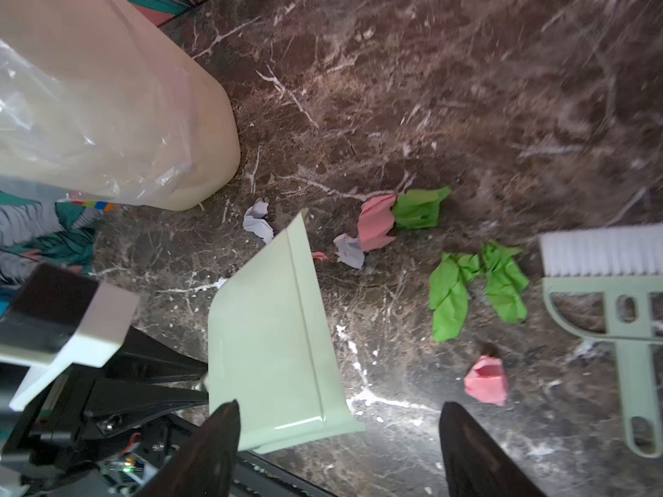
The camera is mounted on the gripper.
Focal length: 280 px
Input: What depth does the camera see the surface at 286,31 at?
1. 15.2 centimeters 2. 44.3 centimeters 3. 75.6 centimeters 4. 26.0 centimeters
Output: 2
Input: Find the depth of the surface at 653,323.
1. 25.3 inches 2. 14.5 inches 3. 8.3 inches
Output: 3
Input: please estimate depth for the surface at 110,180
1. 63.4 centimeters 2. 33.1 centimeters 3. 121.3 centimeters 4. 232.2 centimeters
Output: 2
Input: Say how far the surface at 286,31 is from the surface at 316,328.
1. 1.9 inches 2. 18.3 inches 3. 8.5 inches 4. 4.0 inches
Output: 2
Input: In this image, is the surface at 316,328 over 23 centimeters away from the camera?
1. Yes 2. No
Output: 2
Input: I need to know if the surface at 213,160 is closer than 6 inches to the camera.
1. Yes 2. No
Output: 2
